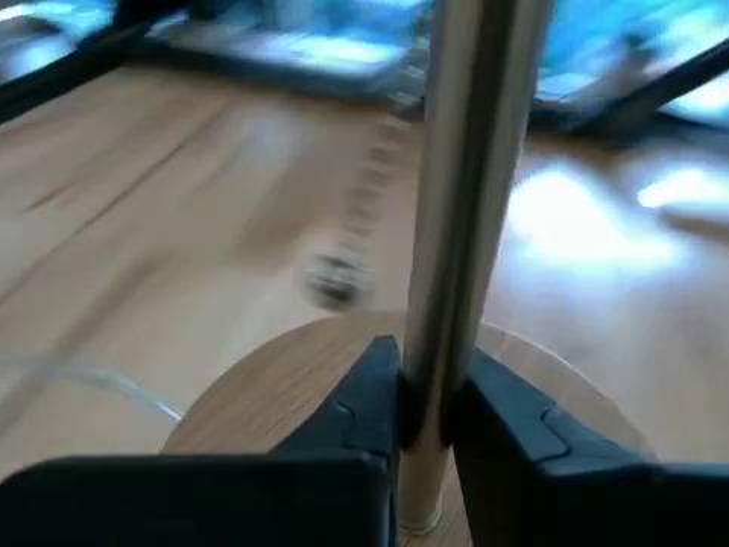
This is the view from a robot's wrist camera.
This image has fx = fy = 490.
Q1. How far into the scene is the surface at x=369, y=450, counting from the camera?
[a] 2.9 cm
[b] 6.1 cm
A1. b

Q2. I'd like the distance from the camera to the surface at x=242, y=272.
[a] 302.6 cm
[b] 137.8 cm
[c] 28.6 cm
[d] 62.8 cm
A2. c

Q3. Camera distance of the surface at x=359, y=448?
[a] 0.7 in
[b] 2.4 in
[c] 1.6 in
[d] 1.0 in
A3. b

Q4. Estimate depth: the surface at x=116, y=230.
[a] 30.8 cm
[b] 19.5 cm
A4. a

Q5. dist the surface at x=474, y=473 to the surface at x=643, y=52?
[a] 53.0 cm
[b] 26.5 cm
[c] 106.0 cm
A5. a

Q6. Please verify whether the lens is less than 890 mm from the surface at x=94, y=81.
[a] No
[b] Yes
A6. b

